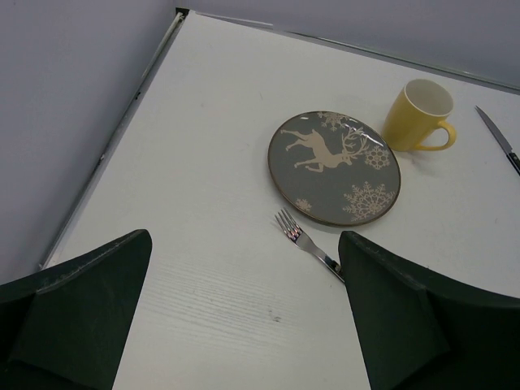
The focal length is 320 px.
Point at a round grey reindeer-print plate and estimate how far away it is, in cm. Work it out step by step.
Position in the image: (333, 166)
Edges: (287, 121), (381, 216)
Apparent span = √((381 − 287)² + (216 − 121)²) = 134 px
True span ≈ 20.9 cm
Depth = focal length × true span / apparent span = 320 × 20.9 / 134 = 49.9 cm
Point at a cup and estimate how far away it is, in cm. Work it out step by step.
Position in the image: (421, 109)
Edges: (419, 79), (419, 149)
Apparent span = 149 − 79 = 70 px
True span ≈ 11.1 cm
Depth = focal length × true span / apparent span = 320 × 11.1 / 70 = 50.7 cm
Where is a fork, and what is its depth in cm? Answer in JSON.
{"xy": [295, 233], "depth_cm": 44.7}
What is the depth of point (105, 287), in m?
0.105
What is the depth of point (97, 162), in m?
0.490
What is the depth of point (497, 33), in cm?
61.5
